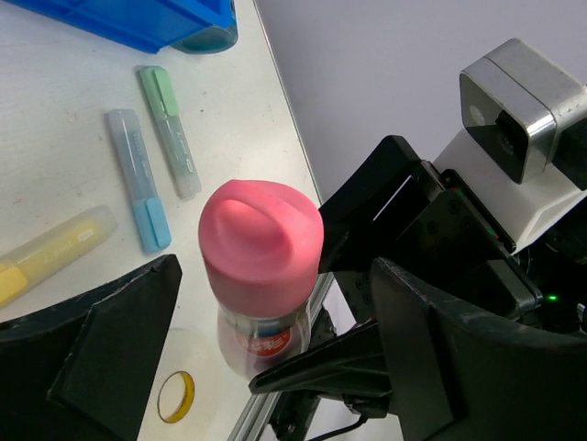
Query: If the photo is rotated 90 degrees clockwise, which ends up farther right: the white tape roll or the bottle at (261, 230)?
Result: the bottle
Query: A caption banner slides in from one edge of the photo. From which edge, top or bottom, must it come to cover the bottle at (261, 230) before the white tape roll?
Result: top
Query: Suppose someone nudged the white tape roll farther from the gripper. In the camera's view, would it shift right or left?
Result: left
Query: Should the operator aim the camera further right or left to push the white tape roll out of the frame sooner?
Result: right
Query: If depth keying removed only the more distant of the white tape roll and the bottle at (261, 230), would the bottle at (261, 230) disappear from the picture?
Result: no
